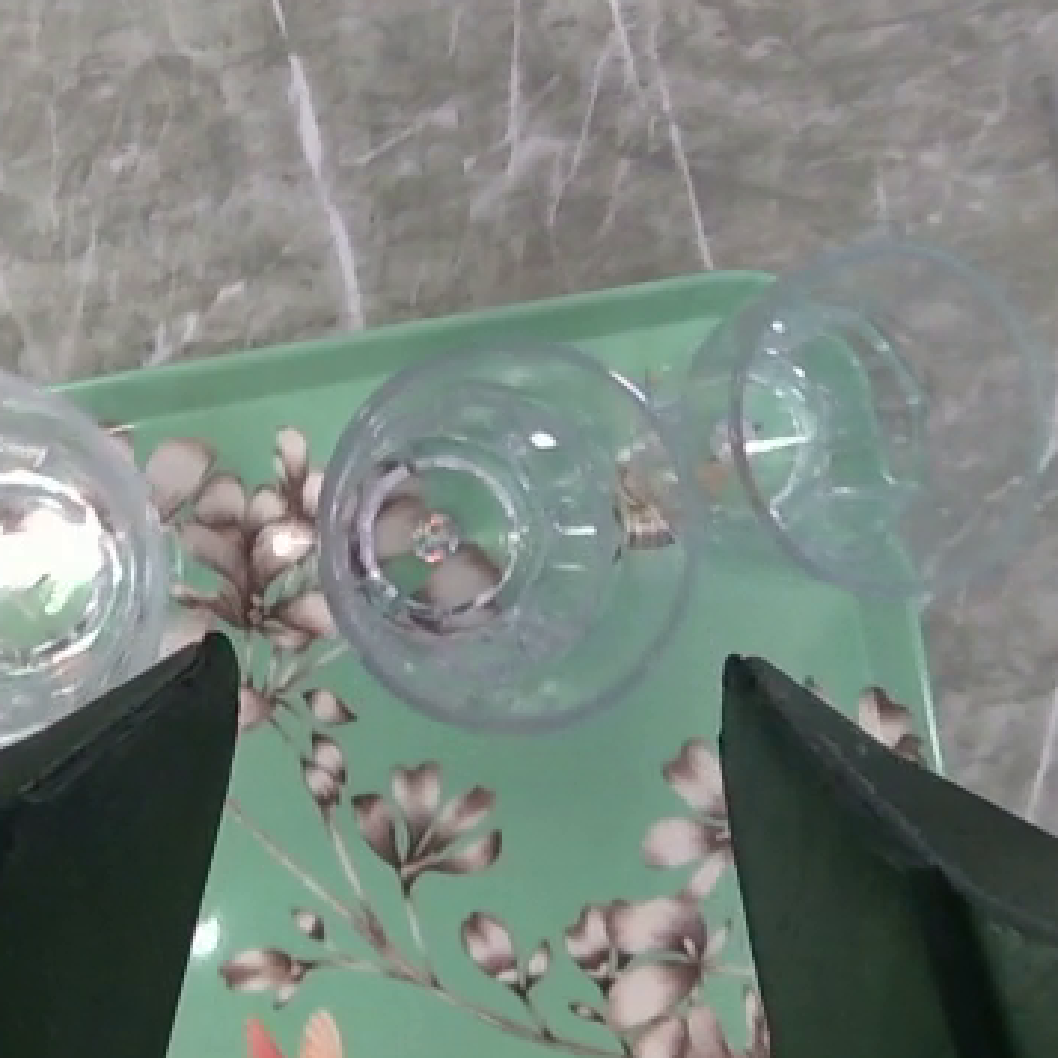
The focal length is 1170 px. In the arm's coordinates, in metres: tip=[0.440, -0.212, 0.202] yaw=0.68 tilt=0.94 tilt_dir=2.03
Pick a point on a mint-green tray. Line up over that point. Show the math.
Mint-green tray: pixel (509, 916)
Where the gripper would land: (323, 618)
Gap right in the picture ≈ 0.055 m
Gap up in the picture ≈ -0.087 m
Picture right, in the arm's axes = (cos(yaw), sin(yaw)) = (cos(0.68), sin(0.68)) = (0.778, 0.629)
Picture up, in the arm's axes = (-sin(yaw), cos(yaw)) = (-0.629, 0.778)
Move = gap right × picture right + gap up × picture up = 0.055 × (0.778, 0.629) + (-0.087) × (-0.629, 0.778) = (0.098, -0.033) m
Goal = tip + move = (0.440, -0.212) + (0.098, -0.033) = (0.538, -0.245) m
Length of the move = √(0.098² + (-0.033)²) = 0.103 m
Already lined up (within 0.02 m)? 0.103 ≥ 0.02, so no
